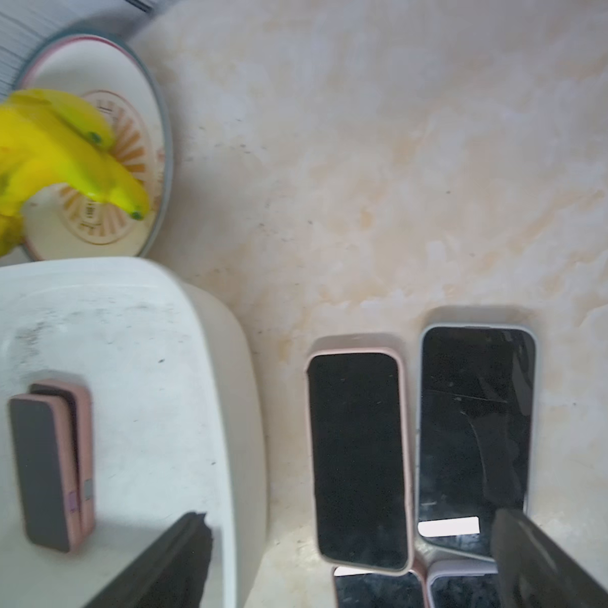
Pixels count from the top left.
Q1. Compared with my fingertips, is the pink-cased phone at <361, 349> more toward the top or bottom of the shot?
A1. top

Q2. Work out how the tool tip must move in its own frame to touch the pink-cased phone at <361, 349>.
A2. right 0.4 centimetres; down 4.2 centimetres; forward 15.1 centimetres

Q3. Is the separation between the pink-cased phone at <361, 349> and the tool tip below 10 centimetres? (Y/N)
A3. N

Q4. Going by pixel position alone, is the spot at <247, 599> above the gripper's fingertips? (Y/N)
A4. N

